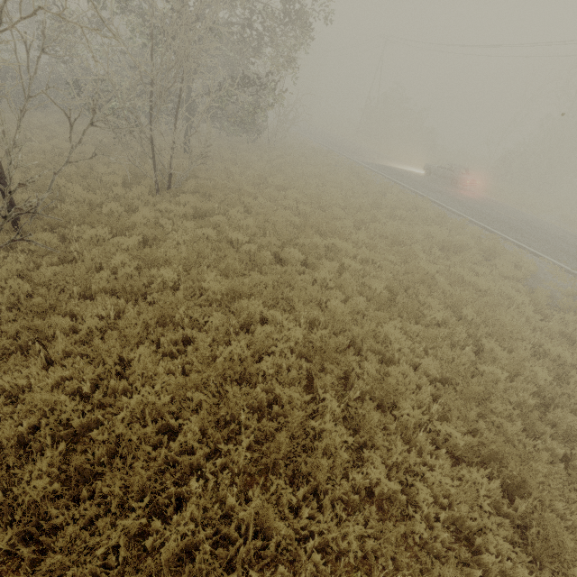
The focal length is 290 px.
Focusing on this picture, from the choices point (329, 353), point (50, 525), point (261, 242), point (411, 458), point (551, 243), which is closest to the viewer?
point (50, 525)

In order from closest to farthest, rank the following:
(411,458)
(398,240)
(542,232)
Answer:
(411,458) → (398,240) → (542,232)

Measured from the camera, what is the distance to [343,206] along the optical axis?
1384 cm

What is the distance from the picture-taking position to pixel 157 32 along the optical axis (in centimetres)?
1134

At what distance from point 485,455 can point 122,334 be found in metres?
6.45

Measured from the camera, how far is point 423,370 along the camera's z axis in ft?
19.5

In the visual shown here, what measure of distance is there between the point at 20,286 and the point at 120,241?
2514mm

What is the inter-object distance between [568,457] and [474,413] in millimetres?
1951

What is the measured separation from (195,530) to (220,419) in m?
1.26

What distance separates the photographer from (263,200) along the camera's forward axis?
11.8 meters

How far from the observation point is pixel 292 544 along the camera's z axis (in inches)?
128

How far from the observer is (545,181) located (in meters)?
28.2

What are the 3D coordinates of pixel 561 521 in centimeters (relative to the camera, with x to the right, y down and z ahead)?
(366, 313, 388)

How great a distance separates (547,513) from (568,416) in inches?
103

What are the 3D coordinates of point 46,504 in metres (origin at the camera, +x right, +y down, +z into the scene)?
(-2.64, 2.36, 3.15)

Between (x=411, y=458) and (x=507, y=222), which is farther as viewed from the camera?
(x=507, y=222)

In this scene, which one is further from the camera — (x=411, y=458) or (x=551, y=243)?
(x=551, y=243)

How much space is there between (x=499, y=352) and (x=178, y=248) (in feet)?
27.3

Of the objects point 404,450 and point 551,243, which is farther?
point 551,243

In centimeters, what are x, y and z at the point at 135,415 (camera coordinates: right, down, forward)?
(-213, 176, 402)

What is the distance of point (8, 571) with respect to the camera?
114 inches

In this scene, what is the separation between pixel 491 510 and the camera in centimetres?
374

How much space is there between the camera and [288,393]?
4.48m
